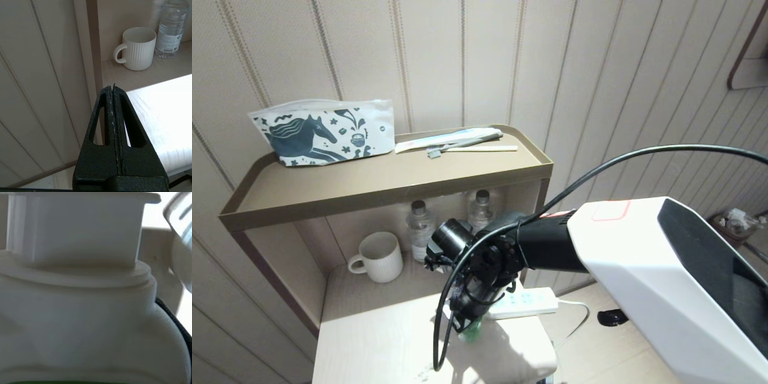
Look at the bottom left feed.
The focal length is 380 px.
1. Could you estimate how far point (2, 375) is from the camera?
About 6.9 cm.
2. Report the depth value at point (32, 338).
About 7.2 cm.
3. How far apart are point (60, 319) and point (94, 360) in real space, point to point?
About 1.0 cm.
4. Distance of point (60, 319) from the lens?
About 7.1 cm.
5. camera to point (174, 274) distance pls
About 22.1 cm.
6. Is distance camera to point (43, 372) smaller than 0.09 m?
Yes.
